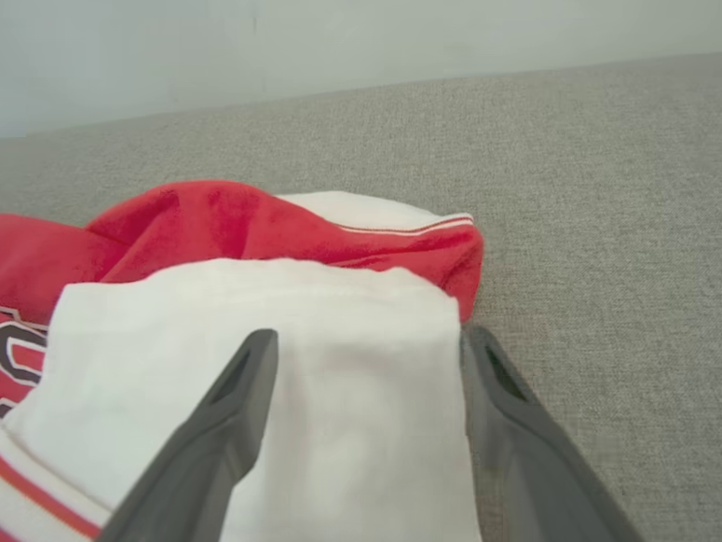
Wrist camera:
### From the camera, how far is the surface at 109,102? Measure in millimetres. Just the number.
529

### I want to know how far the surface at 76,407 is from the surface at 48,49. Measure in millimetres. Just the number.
501

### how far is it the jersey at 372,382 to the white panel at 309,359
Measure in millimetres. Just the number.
18

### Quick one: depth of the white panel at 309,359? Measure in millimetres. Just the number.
120

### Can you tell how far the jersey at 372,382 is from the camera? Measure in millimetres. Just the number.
116

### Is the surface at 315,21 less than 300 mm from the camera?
No

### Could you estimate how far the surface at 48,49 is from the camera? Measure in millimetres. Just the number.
493

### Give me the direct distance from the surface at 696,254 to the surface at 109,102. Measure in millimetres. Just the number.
569

